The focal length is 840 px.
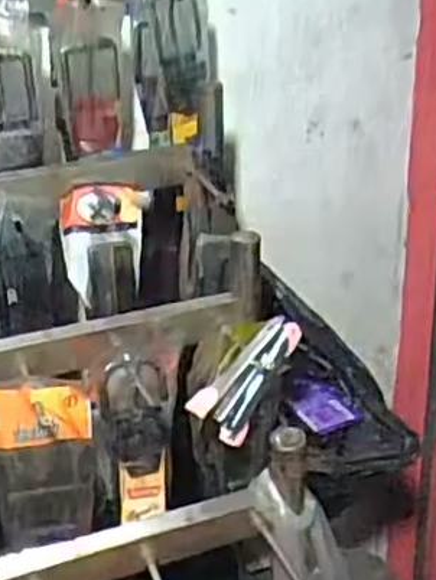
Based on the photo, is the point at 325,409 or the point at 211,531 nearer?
the point at 211,531

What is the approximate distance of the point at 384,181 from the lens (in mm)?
928

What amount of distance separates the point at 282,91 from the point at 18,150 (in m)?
0.290

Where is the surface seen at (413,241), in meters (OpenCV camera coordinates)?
(0.214, -0.052, 0.961)

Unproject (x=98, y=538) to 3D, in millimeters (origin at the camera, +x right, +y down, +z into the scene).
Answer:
(-75, 157, 521)

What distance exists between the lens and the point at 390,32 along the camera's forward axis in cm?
86.0

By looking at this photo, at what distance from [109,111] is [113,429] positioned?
275 millimetres

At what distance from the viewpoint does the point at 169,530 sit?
533 mm

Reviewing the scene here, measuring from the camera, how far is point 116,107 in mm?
712

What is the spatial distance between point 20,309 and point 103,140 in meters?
0.163

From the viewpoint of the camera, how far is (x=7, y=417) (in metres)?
0.531

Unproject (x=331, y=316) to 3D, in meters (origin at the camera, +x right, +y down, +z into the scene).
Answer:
(0.124, 0.030, 0.953)

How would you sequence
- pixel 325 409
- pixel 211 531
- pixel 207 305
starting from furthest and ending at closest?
pixel 325 409 > pixel 207 305 > pixel 211 531

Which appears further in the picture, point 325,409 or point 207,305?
point 325,409

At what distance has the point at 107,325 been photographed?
603mm

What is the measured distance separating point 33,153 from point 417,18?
16.59 inches

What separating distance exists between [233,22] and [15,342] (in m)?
0.392

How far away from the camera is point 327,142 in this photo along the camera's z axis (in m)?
0.881

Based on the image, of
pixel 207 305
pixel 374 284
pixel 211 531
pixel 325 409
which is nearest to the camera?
pixel 211 531

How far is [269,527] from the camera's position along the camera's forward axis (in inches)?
21.53

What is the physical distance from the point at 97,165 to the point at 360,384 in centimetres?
30.5

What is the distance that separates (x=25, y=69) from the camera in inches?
25.81

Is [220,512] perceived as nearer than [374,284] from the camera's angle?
Yes
